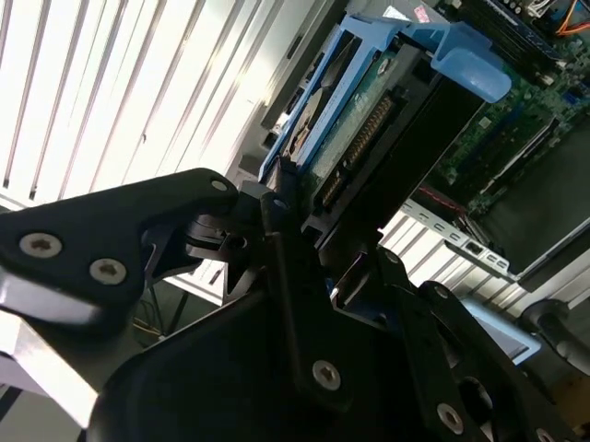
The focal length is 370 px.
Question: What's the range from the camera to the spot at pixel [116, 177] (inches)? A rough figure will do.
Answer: Looks like 22 inches.

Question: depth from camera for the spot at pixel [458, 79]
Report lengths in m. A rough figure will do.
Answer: 0.10 metres from the camera.

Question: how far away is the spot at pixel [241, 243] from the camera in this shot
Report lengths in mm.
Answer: Close to 114 millimetres.

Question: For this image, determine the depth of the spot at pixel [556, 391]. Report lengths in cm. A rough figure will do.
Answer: Depth: 197 centimetres.

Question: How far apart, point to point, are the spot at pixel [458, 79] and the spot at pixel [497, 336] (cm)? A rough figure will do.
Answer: The distance is about 70 centimetres.

